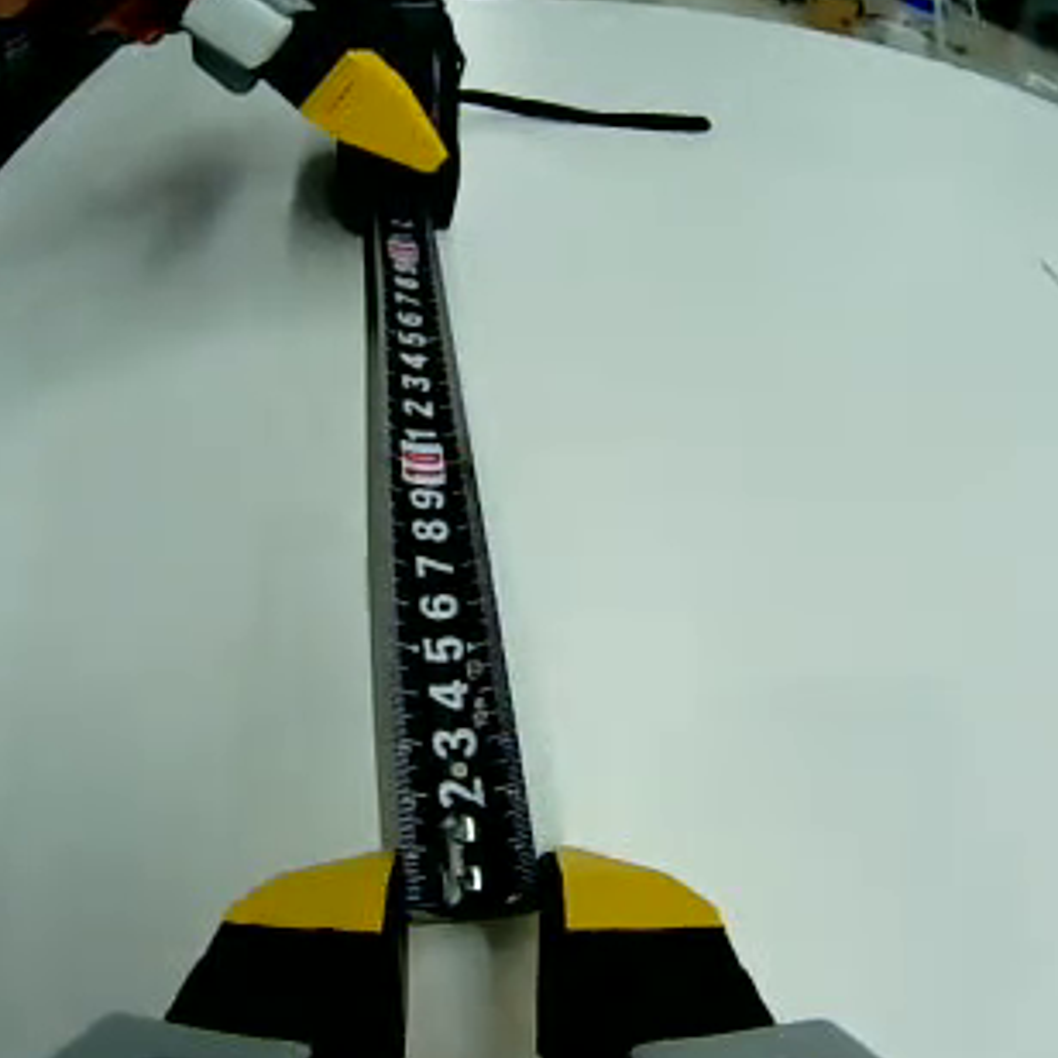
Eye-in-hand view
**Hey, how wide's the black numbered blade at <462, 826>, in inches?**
0.9 in

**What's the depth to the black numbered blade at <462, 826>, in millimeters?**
It's 115 mm away.

